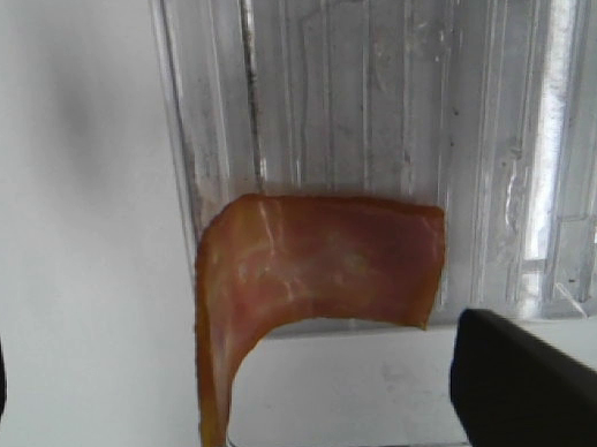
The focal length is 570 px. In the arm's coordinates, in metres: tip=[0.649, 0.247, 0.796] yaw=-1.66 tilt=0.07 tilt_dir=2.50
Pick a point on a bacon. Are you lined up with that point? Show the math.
Bacon: pixel (281, 260)
Spot straight below the gripper: (230, 268)
Error right in the image ≈ 0.016 m
Error up in the image ≈ -0.010 m
Image right, in the arm's axes = (cos(yaw), sin(yaw)) = (cos(-1.66), sin(-1.66)) = (-0.089, -0.996)
Image up, in the arm's axes = (-sin(yaw), cos(yaw)) = (0.996, -0.089)
Move = error right · image right + error up · image up = 0.016 · (-0.089, -0.996) + (-0.010) · (0.996, -0.089) = (-0.011, -0.015) m
Target = tip + move = (0.649, 0.247) + (-0.011, -0.015) = (0.638, 0.232) m
Distance to move = √((-0.011)² + (-0.015)²) = 0.019 m
Lined up (within 0.02 m)? 0.019 < 0.02, so yes
